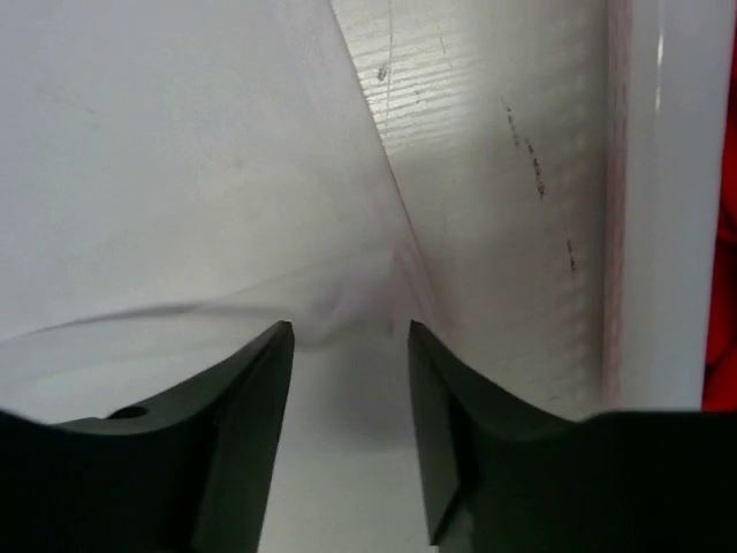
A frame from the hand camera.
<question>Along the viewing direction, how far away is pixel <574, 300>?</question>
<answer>181 millimetres</answer>
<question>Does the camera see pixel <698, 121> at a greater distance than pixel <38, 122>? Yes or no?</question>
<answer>no</answer>
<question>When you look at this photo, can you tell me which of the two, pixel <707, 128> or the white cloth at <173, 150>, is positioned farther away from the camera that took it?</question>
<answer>the white cloth at <173, 150></answer>
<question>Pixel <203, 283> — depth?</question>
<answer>188 millimetres</answer>
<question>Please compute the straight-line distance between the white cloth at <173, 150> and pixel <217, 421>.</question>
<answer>133 millimetres</answer>
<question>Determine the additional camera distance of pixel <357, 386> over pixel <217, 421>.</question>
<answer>120 millimetres</answer>
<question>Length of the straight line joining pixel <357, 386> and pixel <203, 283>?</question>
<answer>79 millimetres</answer>
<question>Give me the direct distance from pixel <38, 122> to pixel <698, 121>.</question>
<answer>221 millimetres</answer>
